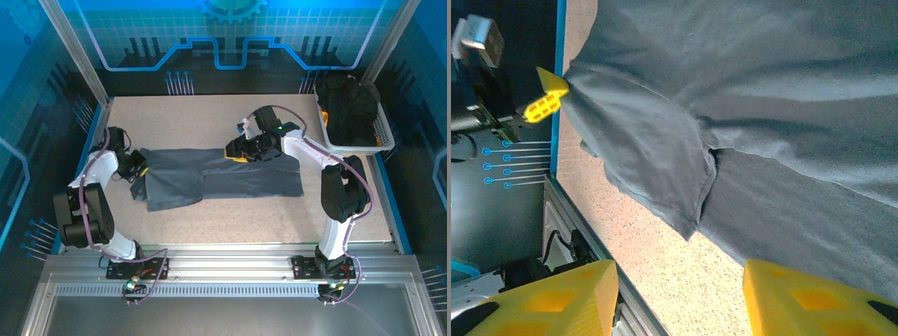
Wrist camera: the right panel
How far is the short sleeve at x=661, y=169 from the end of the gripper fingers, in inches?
Approx. 8.9 inches
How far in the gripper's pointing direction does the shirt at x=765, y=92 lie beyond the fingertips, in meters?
Approx. 0.149 meters
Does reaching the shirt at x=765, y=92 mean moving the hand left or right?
Right
